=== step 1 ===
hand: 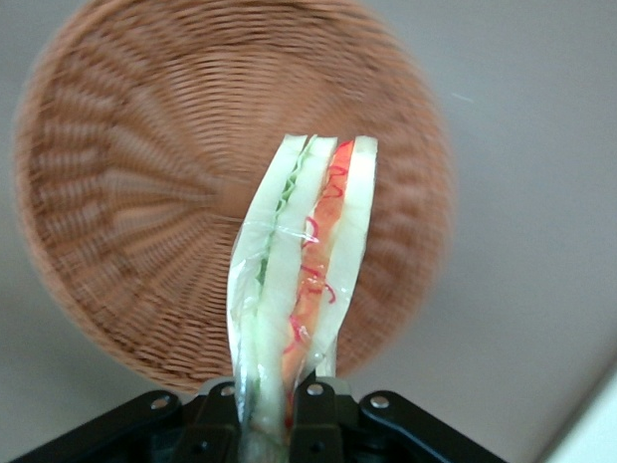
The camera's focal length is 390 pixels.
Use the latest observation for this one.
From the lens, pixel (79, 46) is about 25 centimetres away.
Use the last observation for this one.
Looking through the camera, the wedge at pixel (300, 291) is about 13 centimetres away.
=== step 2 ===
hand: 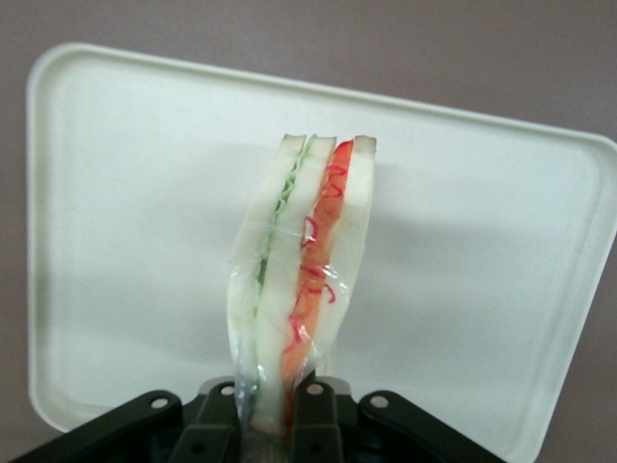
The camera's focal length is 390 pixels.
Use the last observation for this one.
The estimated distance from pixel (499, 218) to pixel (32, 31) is 32 centimetres.
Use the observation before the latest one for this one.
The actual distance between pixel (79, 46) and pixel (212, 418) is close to 25 centimetres.
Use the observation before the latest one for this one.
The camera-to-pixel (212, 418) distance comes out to 10 centimetres.
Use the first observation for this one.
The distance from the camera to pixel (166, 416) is 11 centimetres.
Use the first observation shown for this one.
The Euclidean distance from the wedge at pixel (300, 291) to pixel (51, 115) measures 24 centimetres.
